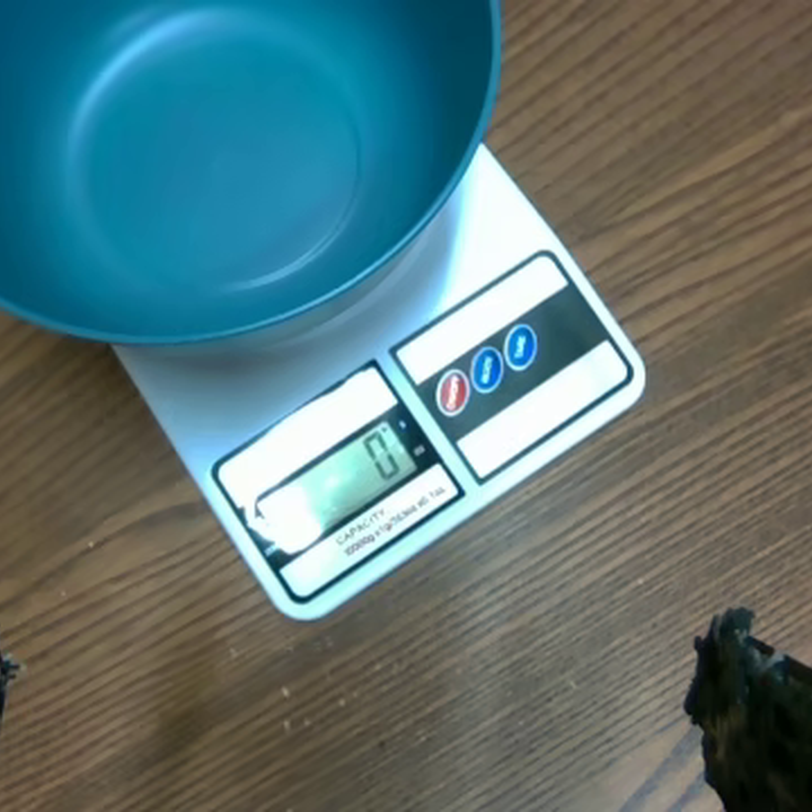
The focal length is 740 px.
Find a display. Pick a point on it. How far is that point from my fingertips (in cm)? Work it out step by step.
Where the fingertips would meet: pixel (351, 667), depth: about 9.5 cm
Display: pixel (368, 465), depth: about 24.8 cm
Forward = object depth - fingertip depth = 24.8 - 9.5 = 15.3 cm
Right of the fingertips: about 0.4 cm
Down from the fingertips: about -1.4 cm
Distance = sqrt(forward^2 + right^2 + down^2) = sqrt(15.3^2 + 0.4^2 + (-1.4)^2) = 15.4 cm
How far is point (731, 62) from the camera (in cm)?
29.6
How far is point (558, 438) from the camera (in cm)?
25.2
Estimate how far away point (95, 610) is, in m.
0.26
